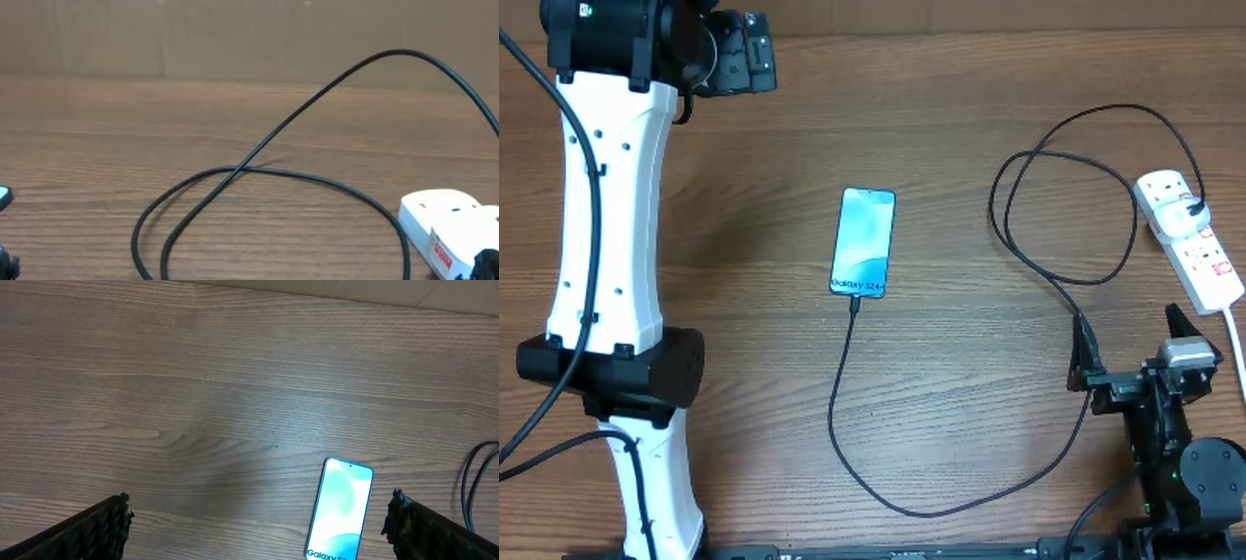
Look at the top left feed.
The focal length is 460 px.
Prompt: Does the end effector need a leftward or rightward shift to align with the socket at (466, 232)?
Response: right

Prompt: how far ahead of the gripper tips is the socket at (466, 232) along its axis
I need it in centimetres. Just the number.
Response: 16.2

